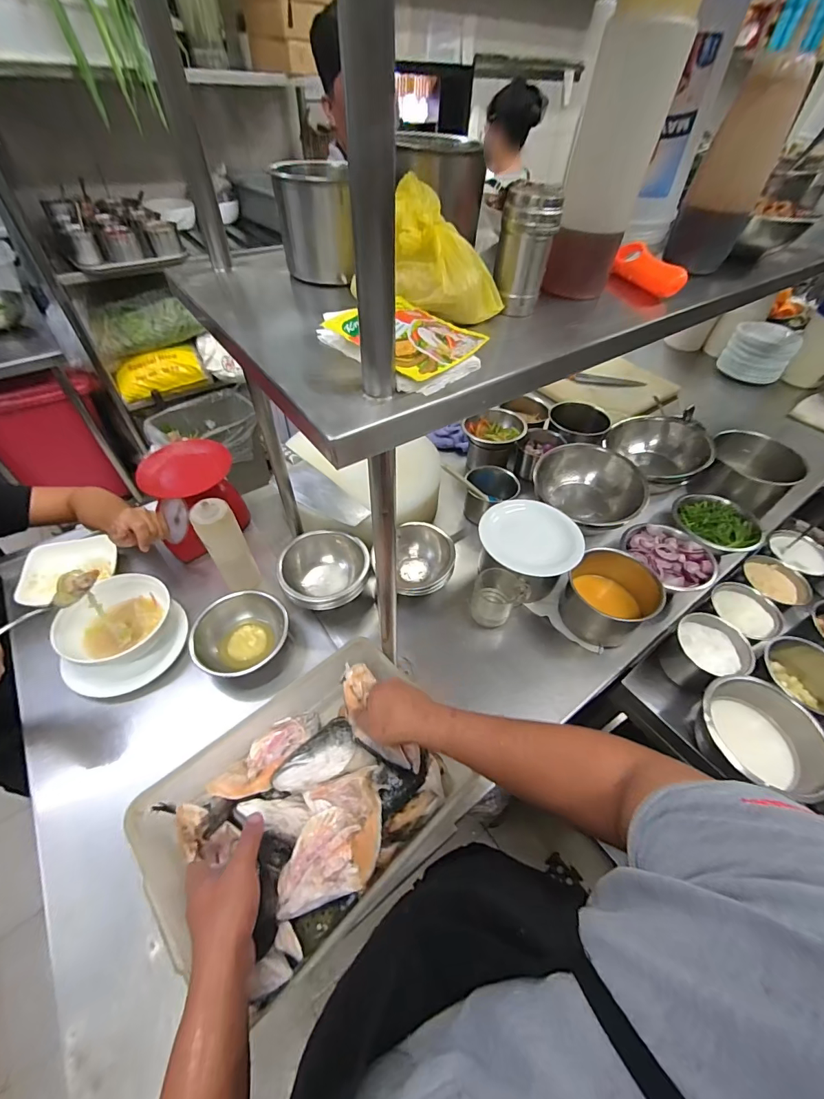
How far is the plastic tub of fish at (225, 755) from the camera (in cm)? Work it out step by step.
Endpoints: (178, 971), (460, 766)
True size ≈ 44.6 cm
Size in pixels = √((460 − 178)² + (971 − 766)²) = 349 px
Focal length ≈ 410 px
Depth = focal length × true size ÷ size in pixels = 410 × 44.6 ÷ 349 = 52.4 cm
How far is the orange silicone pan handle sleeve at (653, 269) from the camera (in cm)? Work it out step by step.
Endpoints: (617, 250), (682, 289)
True size ≈ 8.8 cm
Size in pixels = √((682 − 617)² + (289 − 250)²) = 76 px
Depth = focal length × true size ÷ size in pixels = 410 × 8.8 ÷ 76 = 47.5 cm
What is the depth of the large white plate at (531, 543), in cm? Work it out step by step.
Endpoints: (478, 538), (584, 538)
True size ≈ 19.3 cm
Size in pixels = 584 − 478 = 106 px
Depth = focal length × true size ÷ size in pixels = 410 × 19.3 ÷ 106 = 74.7 cm
